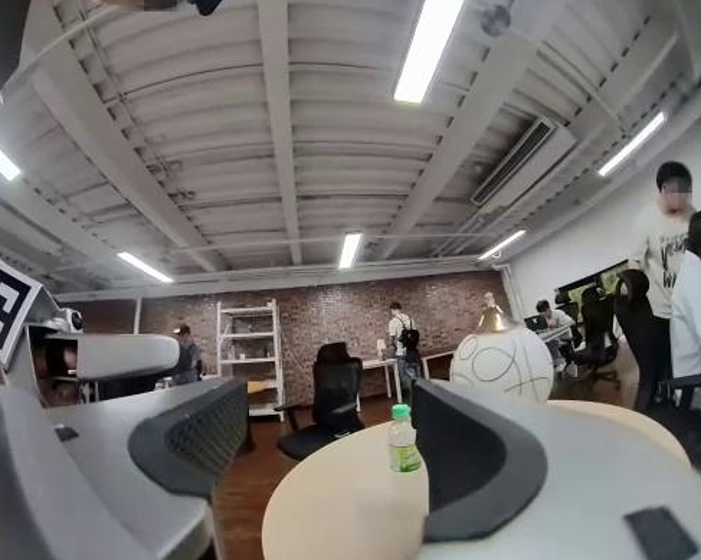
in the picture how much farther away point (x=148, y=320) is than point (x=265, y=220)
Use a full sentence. Point (x=148, y=320) sits deeper in the scene than point (x=265, y=220), by 1.7 feet.
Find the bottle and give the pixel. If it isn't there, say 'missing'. (x=403, y=441)
